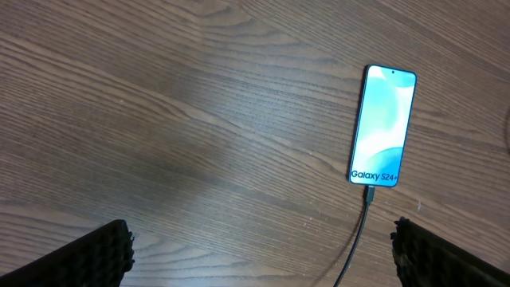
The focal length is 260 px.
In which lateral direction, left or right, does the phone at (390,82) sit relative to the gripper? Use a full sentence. For alignment with the phone, the direction of travel is right.
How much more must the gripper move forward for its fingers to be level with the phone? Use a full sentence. Along the gripper's pointing direction, the phone lies ahead of the fingertips by 267 mm.
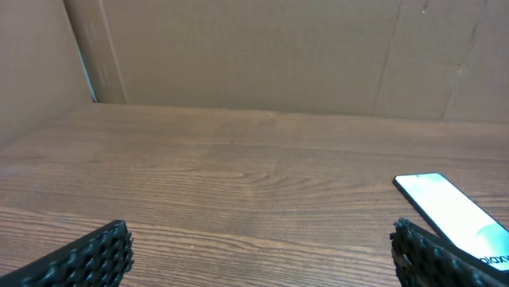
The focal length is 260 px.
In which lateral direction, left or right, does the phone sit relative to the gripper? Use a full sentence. For alignment with the phone, the direction of travel is right.
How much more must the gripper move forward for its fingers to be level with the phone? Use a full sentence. Along the gripper's pointing direction, the phone lies ahead of the fingertips by 162 mm.
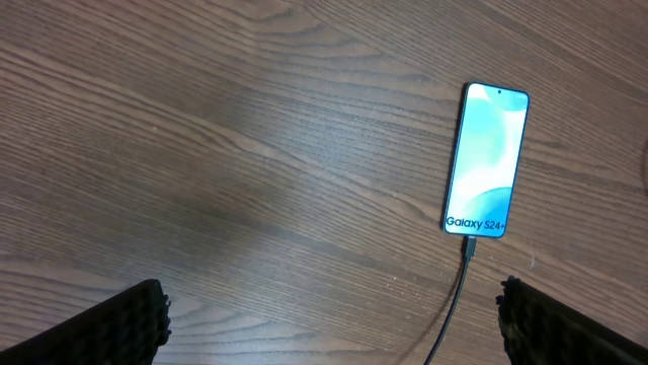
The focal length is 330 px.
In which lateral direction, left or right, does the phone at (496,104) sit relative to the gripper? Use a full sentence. For alignment with the phone, the direction of travel is right.
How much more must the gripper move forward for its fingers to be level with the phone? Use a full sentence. Along the gripper's pointing direction, the phone lies ahead of the fingertips by 268 mm.
